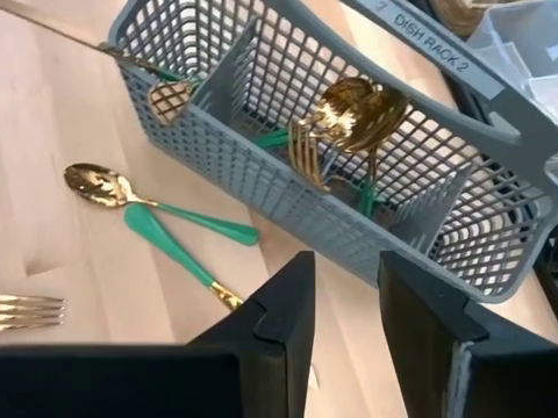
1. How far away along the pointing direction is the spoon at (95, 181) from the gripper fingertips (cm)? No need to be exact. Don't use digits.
Twenty-two centimetres
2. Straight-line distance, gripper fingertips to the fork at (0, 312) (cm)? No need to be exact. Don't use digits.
Thirty-two centimetres
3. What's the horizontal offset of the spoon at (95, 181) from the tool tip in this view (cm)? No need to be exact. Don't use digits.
Left by twenty centimetres
